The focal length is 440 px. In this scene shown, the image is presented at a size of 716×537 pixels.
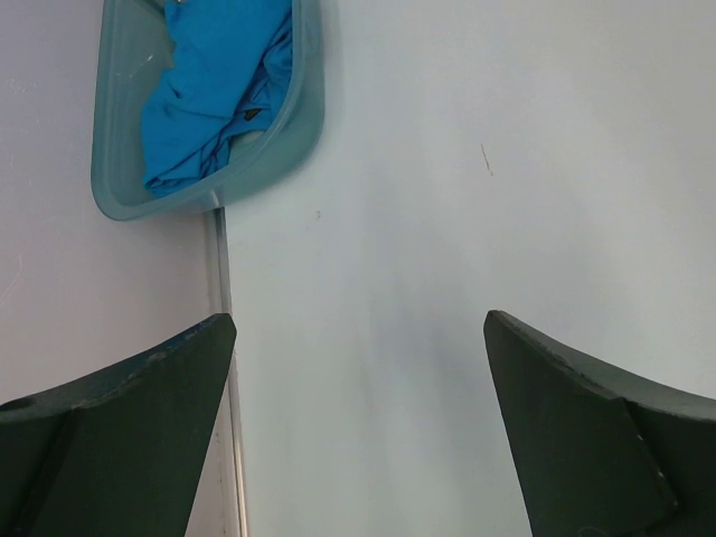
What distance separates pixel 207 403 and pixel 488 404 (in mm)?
189

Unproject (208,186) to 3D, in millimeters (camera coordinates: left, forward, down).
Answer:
(119, 338, -67)

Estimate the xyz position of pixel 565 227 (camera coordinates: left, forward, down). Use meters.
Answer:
(-0.123, 0.262, -0.027)

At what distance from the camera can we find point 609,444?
0.077m

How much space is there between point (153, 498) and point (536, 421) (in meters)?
0.091

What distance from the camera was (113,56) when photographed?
0.450 metres

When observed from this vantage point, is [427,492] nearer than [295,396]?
Yes

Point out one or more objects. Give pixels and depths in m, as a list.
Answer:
- blue shirt (213, 78): 0.395 m
- translucent blue-green tub (304, 119): 0.338 m

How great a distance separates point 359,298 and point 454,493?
0.468ft

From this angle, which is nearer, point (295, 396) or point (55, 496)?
point (55, 496)

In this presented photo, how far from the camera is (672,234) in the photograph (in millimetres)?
234

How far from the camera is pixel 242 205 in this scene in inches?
16.02

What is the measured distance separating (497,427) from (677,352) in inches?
4.07

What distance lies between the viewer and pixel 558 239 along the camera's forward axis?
0.262m

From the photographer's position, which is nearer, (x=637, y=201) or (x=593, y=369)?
(x=593, y=369)

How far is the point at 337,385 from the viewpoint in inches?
12.58

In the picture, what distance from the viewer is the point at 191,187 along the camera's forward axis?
13.51 inches

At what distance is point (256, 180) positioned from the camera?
371 millimetres
